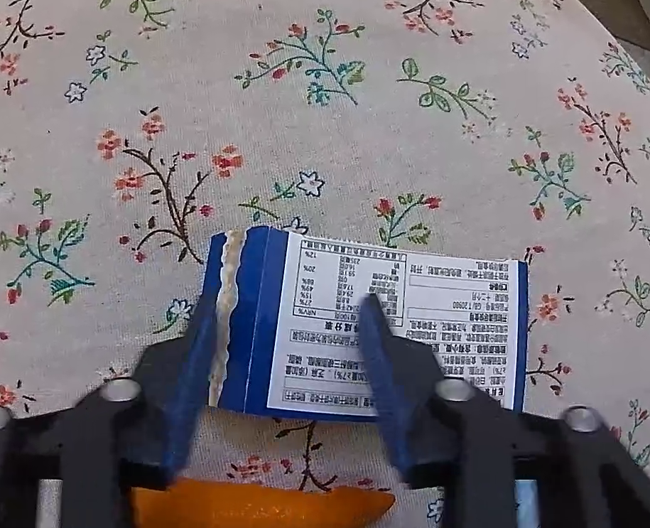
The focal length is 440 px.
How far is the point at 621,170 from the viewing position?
17.5 centimetres

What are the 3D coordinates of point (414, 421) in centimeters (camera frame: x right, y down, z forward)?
(1.7, 3.1, 8.0)

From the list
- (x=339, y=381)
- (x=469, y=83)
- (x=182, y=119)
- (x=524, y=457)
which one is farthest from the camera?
(x=469, y=83)

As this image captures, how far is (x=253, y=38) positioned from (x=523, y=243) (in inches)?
5.28

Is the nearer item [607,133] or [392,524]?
[392,524]

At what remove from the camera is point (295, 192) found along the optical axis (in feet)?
0.487

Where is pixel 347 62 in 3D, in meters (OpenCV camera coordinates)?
(0.010, -0.080, 0.162)

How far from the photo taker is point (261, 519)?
10.6 centimetres

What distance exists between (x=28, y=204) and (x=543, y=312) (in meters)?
0.196

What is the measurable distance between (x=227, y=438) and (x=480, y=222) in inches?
4.56

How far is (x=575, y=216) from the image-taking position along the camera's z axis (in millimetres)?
165

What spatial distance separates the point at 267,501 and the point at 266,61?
0.503 feet

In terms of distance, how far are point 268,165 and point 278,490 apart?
0.106m

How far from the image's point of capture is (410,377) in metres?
0.091

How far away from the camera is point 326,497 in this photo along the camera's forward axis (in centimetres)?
11.5

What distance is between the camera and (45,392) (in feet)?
0.399

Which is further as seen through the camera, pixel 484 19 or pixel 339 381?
pixel 484 19

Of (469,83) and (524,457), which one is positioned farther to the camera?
(469,83)

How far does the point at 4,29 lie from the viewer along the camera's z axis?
138 millimetres

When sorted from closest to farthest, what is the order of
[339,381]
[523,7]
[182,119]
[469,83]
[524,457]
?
1. [524,457]
2. [339,381]
3. [182,119]
4. [469,83]
5. [523,7]

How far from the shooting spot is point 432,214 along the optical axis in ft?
0.506

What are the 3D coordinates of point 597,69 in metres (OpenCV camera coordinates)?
(0.156, -0.101, 0.193)

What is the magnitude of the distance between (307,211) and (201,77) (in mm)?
67
